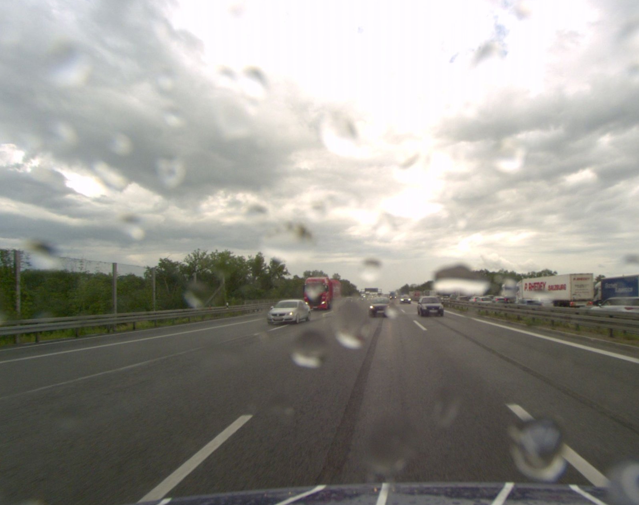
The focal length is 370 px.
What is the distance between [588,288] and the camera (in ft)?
112

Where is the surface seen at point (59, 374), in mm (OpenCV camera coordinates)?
(-6003, 2965, 9694)

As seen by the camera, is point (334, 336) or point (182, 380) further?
point (334, 336)

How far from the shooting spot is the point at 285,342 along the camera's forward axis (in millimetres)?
13806

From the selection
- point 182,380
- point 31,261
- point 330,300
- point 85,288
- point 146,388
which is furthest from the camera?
point 330,300

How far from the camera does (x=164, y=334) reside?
19649mm

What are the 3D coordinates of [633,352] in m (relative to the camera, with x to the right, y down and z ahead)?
(7.90, 2.45, 7.69)

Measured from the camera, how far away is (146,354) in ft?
40.3

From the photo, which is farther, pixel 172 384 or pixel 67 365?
pixel 67 365

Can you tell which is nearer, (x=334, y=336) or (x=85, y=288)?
(x=334, y=336)

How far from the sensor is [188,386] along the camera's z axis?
731 centimetres

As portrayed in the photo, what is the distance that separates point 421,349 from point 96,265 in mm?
21217

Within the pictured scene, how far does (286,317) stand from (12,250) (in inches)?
497

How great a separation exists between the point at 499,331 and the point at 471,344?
4.25m

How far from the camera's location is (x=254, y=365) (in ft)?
30.5

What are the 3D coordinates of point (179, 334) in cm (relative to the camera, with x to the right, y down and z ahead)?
(-657, 409, 1902)

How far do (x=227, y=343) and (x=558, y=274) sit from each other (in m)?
38.9

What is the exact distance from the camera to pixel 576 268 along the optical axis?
113 ft

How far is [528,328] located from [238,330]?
1439 centimetres

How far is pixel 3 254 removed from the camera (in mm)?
19323

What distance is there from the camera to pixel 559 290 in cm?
3734

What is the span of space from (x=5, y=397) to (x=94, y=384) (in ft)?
4.17

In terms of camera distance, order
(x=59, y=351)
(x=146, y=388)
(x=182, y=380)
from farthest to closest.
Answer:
(x=59, y=351), (x=182, y=380), (x=146, y=388)
